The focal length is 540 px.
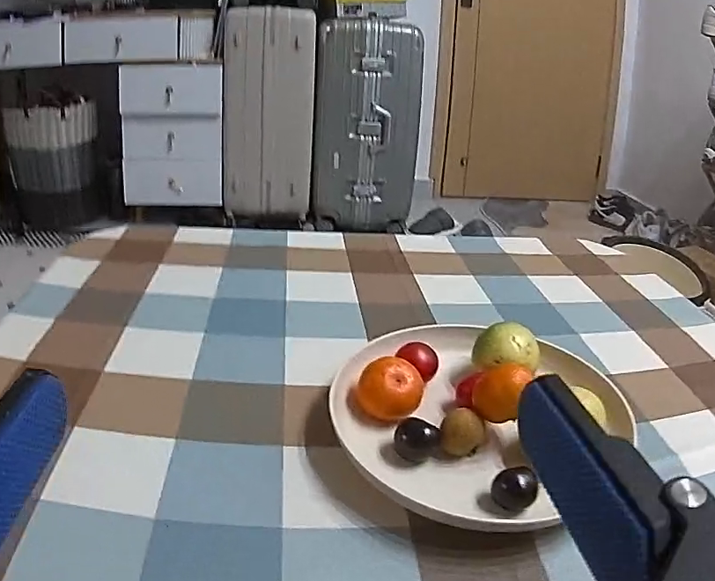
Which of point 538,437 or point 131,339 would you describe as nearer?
point 538,437

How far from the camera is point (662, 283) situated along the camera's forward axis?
644mm

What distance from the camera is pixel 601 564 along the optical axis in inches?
3.12

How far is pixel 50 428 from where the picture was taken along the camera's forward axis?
0.097m

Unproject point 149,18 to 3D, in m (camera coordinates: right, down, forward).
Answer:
(-0.726, -0.953, 1.640)

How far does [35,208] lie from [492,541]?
2.119 metres

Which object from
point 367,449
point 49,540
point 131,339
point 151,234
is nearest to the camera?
point 49,540

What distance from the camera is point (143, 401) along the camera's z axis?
374mm

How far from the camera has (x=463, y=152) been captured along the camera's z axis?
8.265ft

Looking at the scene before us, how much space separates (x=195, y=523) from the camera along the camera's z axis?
28.3cm

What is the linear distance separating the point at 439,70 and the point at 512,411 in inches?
89.72

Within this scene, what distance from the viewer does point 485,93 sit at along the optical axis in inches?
94.58

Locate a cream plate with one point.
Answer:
[377,473]

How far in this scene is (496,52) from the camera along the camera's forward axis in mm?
2317

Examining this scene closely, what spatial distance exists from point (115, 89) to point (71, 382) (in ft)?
6.333

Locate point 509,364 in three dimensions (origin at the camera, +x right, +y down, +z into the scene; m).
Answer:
(0.102, 0.051, 0.353)

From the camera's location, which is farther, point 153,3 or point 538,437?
point 153,3

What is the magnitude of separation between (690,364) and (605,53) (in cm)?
246.1
